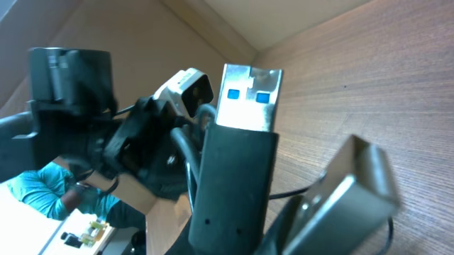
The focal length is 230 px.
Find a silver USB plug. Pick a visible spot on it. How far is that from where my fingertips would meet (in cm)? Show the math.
Where the fingertips would meet: at (224, 211), depth ~ 9.5 cm
Silver USB plug: at (251, 83), depth ~ 8.6 cm
Ahead = object depth - fingertip depth = 8.6 - 9.5 = -0.9 cm
Right of the fingertips ~ 1.0 cm
Down from the fingertips ~ -5.1 cm
Total distance = sqrt(ahead**2 + right**2 + down**2) = sqrt((-0.9)**2 + 1.0**2 + (-5.1)**2) = 5.3 cm
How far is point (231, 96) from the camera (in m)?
0.09
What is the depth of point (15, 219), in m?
2.05
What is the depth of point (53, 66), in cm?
21.3
